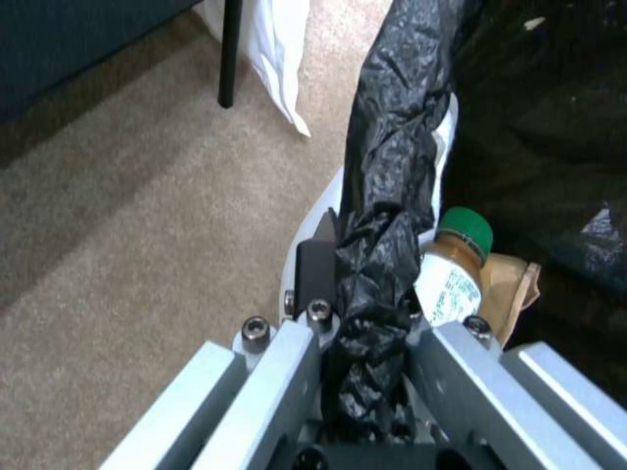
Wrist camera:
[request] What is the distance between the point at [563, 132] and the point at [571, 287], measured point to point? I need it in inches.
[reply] Roughly 3.3 in.
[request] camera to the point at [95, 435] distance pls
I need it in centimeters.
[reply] Roughly 33.1 cm.
